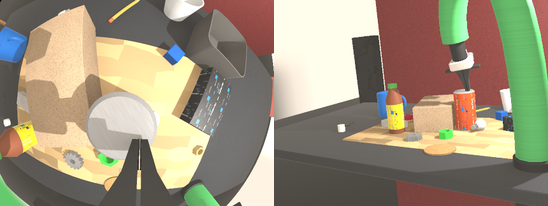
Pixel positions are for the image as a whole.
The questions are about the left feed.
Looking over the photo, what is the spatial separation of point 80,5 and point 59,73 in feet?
0.764

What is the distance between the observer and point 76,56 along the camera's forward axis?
11.7cm

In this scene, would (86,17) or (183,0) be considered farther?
(183,0)

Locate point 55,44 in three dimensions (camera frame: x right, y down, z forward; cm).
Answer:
(-12.2, -8.7, 11.1)

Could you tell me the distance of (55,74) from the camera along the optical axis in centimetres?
11.6

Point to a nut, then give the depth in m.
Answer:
(107, 160), 0.206 m

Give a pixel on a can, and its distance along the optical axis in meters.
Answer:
(119,123), 0.087 meters

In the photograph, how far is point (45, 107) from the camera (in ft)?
0.389

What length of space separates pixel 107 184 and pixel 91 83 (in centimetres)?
25.3

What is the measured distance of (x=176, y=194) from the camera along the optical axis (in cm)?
25.0

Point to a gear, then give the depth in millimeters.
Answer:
[75, 158], 196 millimeters

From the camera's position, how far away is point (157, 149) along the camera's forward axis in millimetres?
224

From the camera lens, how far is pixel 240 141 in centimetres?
25.6

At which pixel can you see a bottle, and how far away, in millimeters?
(26,137), 117 millimeters

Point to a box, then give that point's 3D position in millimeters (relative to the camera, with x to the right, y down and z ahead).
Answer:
(62, 78), at (-100, -32, 118)

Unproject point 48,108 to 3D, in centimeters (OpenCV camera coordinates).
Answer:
(-12.8, 0.7, 11.9)

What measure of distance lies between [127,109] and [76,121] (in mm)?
84

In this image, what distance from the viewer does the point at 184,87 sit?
0.705 ft

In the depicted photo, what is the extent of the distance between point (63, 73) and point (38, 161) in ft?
1.047

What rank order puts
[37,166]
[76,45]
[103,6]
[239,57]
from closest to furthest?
[76,45], [239,57], [103,6], [37,166]

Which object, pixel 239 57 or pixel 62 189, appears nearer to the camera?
pixel 239 57

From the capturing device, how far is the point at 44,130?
0.398 feet

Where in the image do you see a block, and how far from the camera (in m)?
(174, 55), 0.179 m
